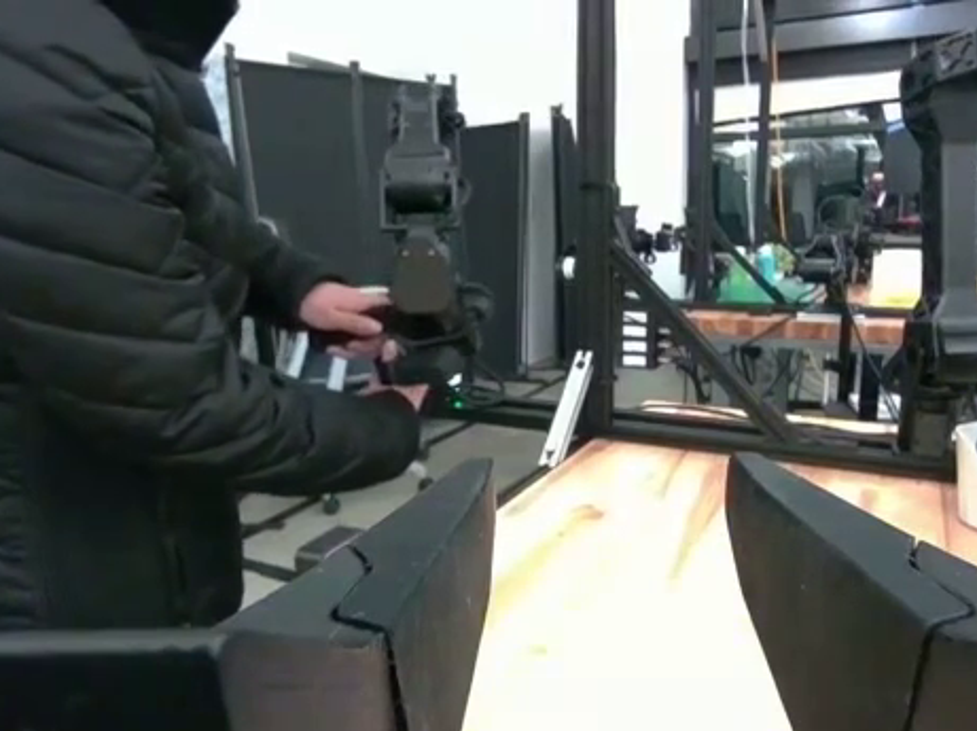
Relative to the end effector, the black jacket falls on the left.
The distance between the lens and the black jacket is 406mm.
